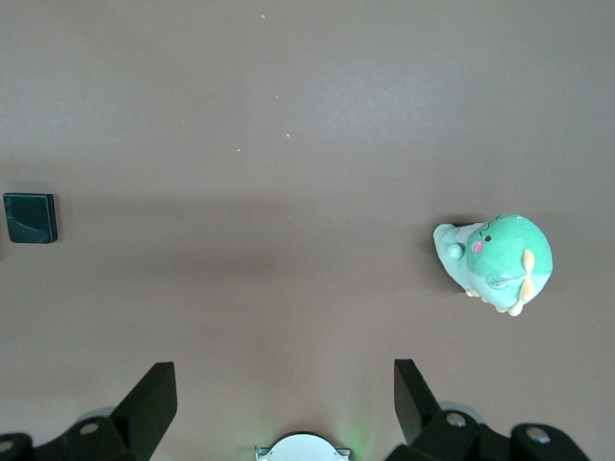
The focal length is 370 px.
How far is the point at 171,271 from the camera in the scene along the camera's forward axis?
649 millimetres

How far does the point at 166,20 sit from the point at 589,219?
75.3 cm

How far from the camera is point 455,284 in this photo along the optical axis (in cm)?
65.0

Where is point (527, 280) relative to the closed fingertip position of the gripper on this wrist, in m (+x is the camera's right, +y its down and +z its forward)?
(0.279, 0.001, 0.292)

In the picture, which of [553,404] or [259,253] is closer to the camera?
[259,253]

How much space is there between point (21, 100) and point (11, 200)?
6.36 inches

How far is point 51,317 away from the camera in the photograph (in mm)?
672

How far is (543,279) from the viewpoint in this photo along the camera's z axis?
1.511 feet

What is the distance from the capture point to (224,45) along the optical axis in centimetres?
56.5

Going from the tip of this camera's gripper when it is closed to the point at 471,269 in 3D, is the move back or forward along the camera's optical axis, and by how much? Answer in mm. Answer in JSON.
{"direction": "forward", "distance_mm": 336}

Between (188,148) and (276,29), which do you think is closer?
(276,29)

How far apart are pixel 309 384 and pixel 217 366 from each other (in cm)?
17.6

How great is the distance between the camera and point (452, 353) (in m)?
0.681

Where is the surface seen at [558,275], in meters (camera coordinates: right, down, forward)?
(0.435, 0.076, 0.644)

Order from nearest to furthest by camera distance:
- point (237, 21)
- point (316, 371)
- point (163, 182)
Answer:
point (237, 21) → point (163, 182) → point (316, 371)

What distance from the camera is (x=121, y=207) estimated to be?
0.624 meters

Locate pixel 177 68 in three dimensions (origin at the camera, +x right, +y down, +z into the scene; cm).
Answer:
(-20.6, -25.4, 57.3)

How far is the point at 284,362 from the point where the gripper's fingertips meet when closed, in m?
0.557

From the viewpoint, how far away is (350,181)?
0.611m

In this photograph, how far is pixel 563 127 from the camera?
0.587 metres

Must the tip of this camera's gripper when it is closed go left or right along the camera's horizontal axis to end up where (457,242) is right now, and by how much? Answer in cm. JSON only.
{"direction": "right", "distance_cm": 23.1}

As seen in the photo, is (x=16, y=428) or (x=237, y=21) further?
(x=16, y=428)

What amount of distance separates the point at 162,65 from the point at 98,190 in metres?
0.231

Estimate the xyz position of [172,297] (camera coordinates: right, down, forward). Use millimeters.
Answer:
(-245, 116, 660)

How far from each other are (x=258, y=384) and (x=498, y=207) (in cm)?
53.2

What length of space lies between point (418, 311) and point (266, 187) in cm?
34.5

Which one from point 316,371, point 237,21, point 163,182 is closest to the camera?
point 237,21
